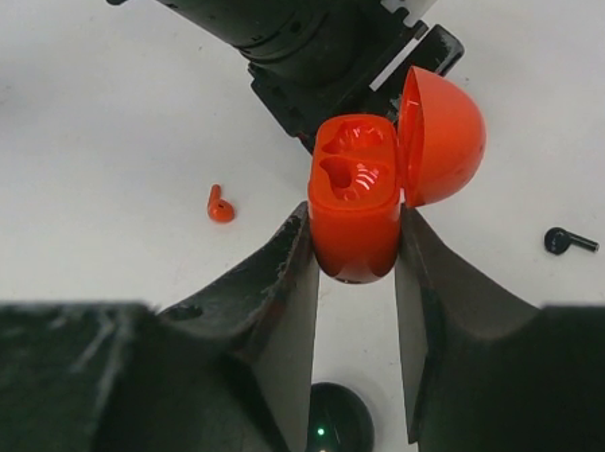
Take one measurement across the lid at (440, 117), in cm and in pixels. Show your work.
Real size ≈ 2.8 cm
Edge pixels: (437, 75), (447, 197)
Apparent size = √((447 - 437)² + (197 - 75)²) = 122 px
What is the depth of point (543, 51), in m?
0.449
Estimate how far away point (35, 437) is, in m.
0.029
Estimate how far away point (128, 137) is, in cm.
40.0
